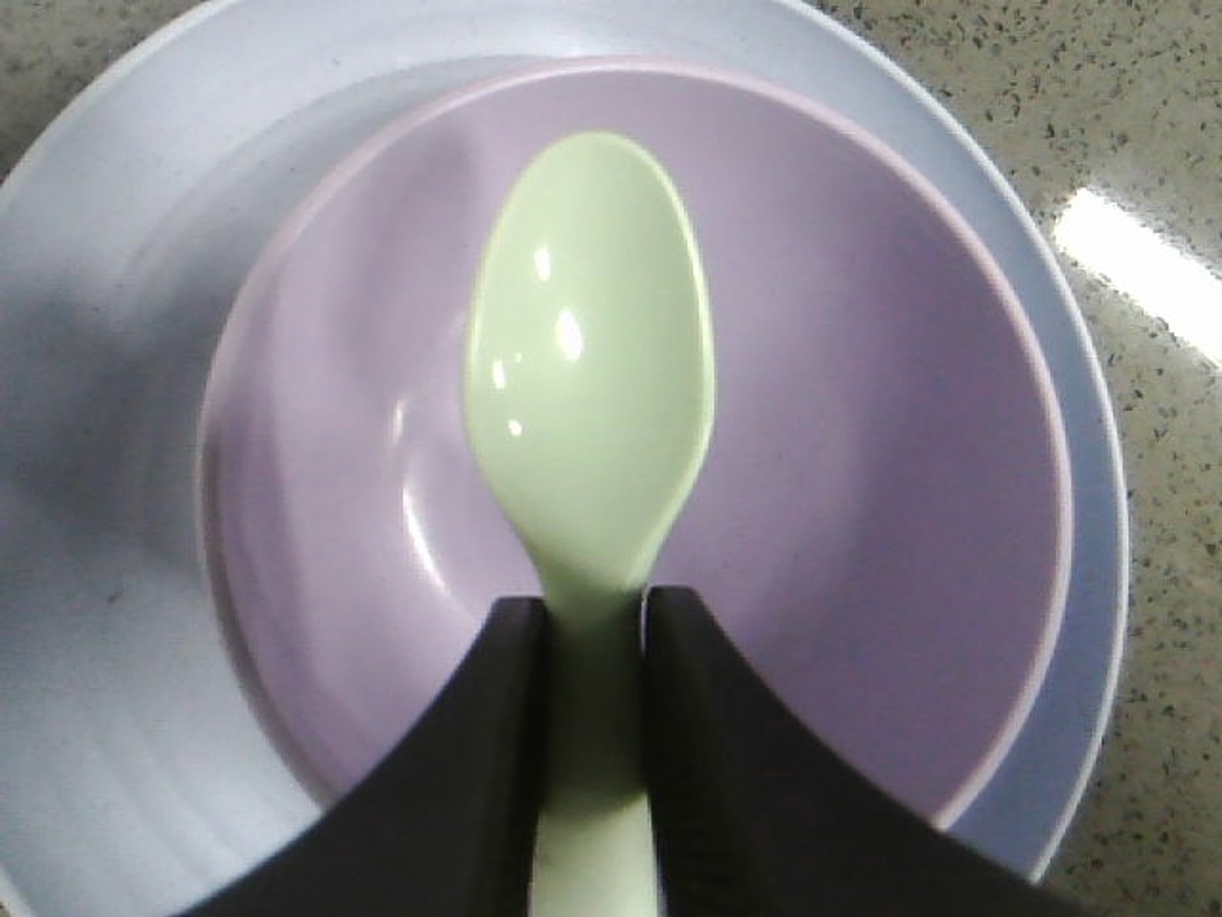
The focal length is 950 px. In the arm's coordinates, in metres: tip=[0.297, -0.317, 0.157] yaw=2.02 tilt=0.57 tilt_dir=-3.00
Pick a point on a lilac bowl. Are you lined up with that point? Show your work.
Lilac bowl: pixel (871, 533)
Going straight down, the gripper lands at: (595, 658)
Offset right in the image ≈ 0.063 m
Offset up in the image ≈ 0.018 m
Image right, in the arm's axes = (cos(yaw), sin(yaw)) = (cos(2.02), sin(2.02)) = (-0.434, 0.901)
Image up, in the arm's axes = (-sin(yaw), cos(yaw)) = (-0.901, -0.434)
Move = offset right × image right + offset up × image up = 0.063 × (-0.434, 0.901) + 0.018 × (-0.901, -0.434) = (-0.044, 0.049) m
Target = tip + move = (0.297, -0.317) + (-0.044, 0.049) = (0.253, -0.268) m
Length of the move = √((-0.044)² + 0.049²) = 0.066 m
Lined up (within 0.02 m)? 0.066 ≥ 0.02, so no
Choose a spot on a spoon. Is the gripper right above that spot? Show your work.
Spoon: pixel (587, 390)
Going straight down, the gripper lands at: (595, 658)
Offset right in the image ≈ -0.003 m
Offset up in the image ≈ 0.033 m
Image right, in the arm's axes = (cos(yaw), sin(yaw)) = (cos(2.02), sin(2.02)) = (-0.434, 0.901)
Image up, in the arm's axes = (-sin(yaw), cos(yaw)) = (-0.901, -0.434)
Move = offset right × image right + offset up × image up = -0.003 × (-0.434, 0.901) + 0.033 × (-0.901, -0.434) = (-0.028, -0.017) m
Target = tip + move = (0.297, -0.317) + (-0.028, -0.017) = (0.269, -0.334) m
Length of the move = √((-0.028)² + (-0.017)²) = 0.033 m
Lined up (within 0.02 m)? 0.033 ≥ 0.02, so no
